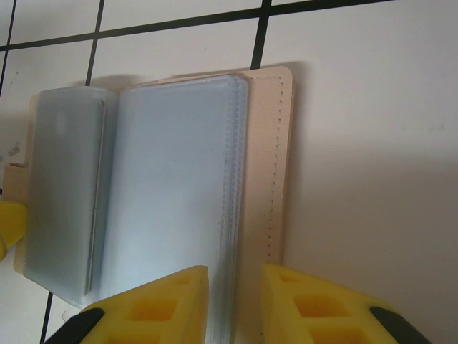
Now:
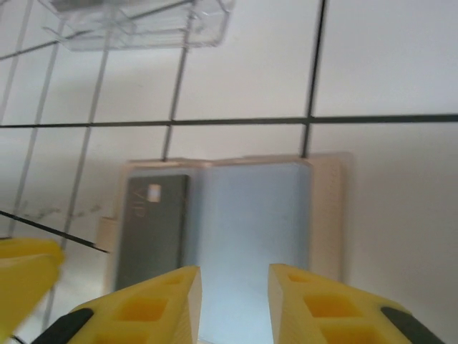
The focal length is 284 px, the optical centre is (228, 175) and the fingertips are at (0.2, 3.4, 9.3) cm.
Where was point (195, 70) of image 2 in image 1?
out of view
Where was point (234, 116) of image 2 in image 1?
[171, 18]
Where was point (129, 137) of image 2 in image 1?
[49, 59]
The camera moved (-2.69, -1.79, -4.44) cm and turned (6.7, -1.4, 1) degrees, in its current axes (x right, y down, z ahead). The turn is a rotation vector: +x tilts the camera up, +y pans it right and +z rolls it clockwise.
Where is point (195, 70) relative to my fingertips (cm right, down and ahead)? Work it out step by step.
In image 1: out of view, so can't triangulate
Estimated depth ≈ 20.1 cm
Right of the camera = (x - centre x) × depth / focal length = (195 - 228) × 20.1 / 284 = -2.3 cm
Down from the camera = (y - centre y) × depth / focal length = (70 - 175) × 20.1 / 284 = -7.4 cm
Offset = (right, down, depth) - fingertips = (-2.3, -7.4, 20.1) - (0.2, 3.4, 9.3) = (-2.5, -10.8, 10.8) cm
Would the fingertips close on that exact spot? no
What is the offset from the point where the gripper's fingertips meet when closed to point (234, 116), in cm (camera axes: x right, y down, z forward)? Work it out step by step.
In image 1: (171, 18)
Lens distortion: small
With the camera's turn undone = (171, 18) rotated by (-6.7, 1.4, -1) degrees = (179, 60)
Shift in y = 60 - 116 = -56 px
Pixels from centre = 60 - 175 = -115 px
Depth = (focal length × move down - pixels from centre × move ahead) / shift = (284 × (-1.79) - (-115) × (-4.44)) / (-56) = (-508.36 - 510.6) / (-56) = -1018.96 / (-56) = 18.2 cm
Right of the camera = (x - centre x) × depth / focal length = (234 - 228) × 18.2 / 284 = 0.4 cm
Down from the camera = (y - centre y) × depth / focal length = (116 - 175) × 18.2 / 284 = -3.8 cm
Offset = (right, down, depth) - fingertips = (0.4, -3.8, 18.2) - (0.2, 3.4, 9.3) = (0.2, -7.2, 8.9) cm
Would the fingertips close on that exact spot? no
